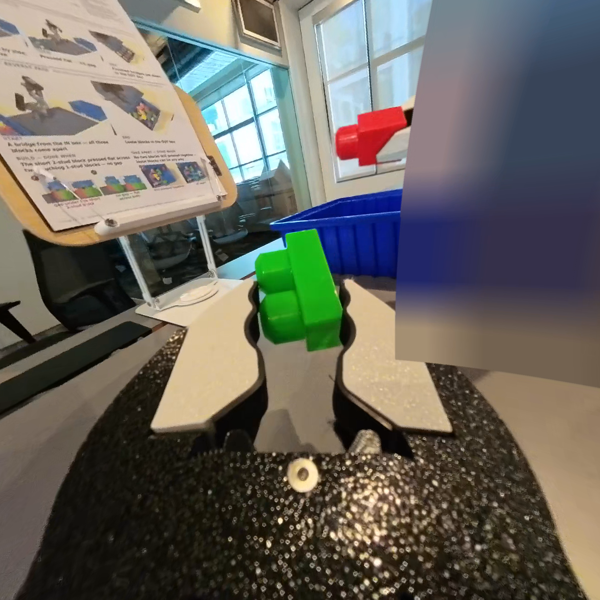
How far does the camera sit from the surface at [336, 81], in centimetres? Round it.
Roughly 374 cm from the viewpoint.
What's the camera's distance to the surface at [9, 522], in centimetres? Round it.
It's roughly 17 cm from the lens.
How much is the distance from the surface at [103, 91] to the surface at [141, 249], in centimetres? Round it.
It's about 328 cm.
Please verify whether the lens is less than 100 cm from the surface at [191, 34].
no
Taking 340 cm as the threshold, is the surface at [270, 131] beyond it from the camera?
yes
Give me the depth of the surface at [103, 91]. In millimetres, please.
About 378 mm.
